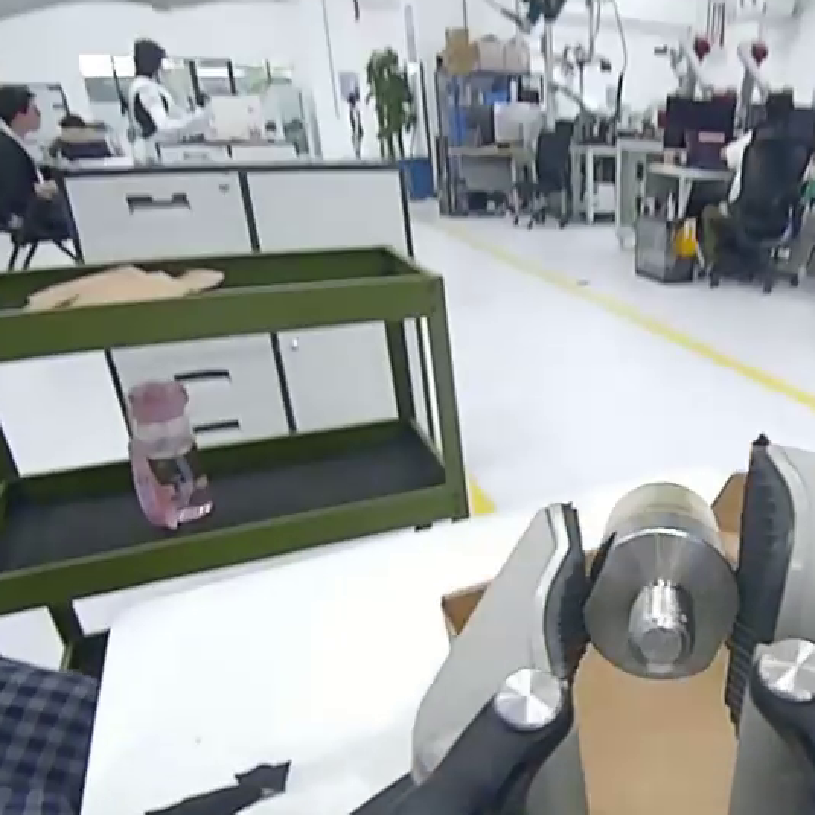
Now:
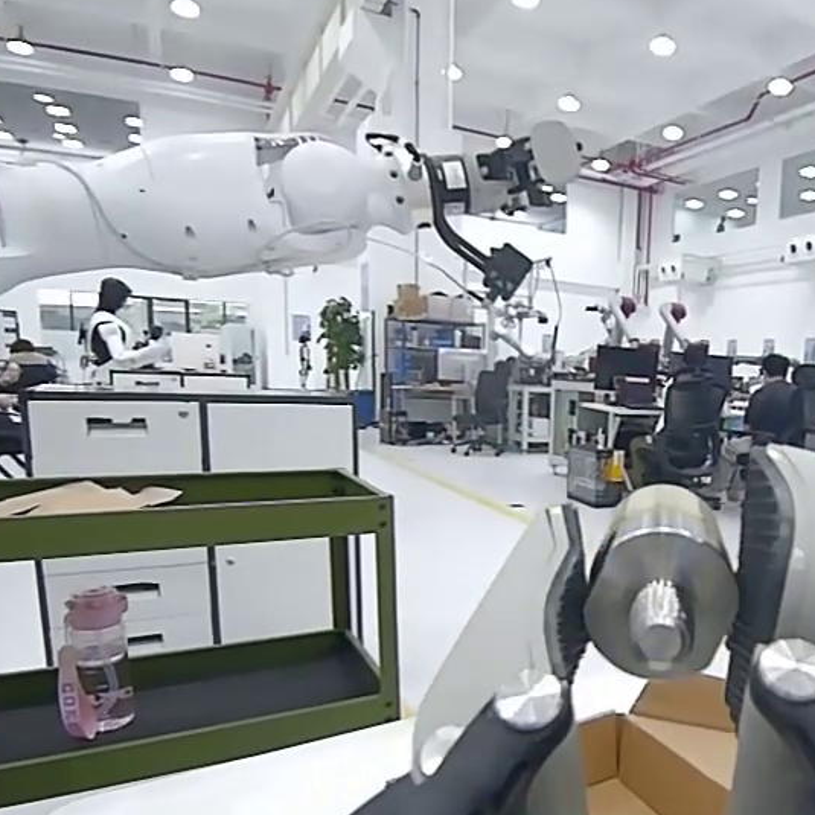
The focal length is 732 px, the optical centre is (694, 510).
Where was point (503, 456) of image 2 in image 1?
[568, 228]
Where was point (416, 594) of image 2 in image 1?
[486, 376]
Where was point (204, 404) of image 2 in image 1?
[244, 175]
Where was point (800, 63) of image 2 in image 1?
out of view
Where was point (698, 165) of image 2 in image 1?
out of view
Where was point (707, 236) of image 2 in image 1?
out of view
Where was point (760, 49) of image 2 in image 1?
out of view
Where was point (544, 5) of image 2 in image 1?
out of view
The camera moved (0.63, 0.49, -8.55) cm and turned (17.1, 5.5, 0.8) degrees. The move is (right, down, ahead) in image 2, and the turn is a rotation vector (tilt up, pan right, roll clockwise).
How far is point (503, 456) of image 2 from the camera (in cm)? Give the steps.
In image 1: (568, 228)
Lens distortion: small
With the camera's turn undone = (568, 228) rotated by (-17.1, -5.5, -0.8) degrees = (502, 458)
Disparity in y = 458 - 456 = 2 px, too small to triangulate
Depth: about 605.0 cm
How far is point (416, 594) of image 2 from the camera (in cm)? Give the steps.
In image 1: (486, 376)
Lens distortion: small
With the camera's turn undone = (486, 376) rotated by (-17.1, -5.5, -0.8) degrees = (409, 599)
Disparity in x = 409 - 416 = -7 px, too small to triangulate
Depth: about 286.1 cm
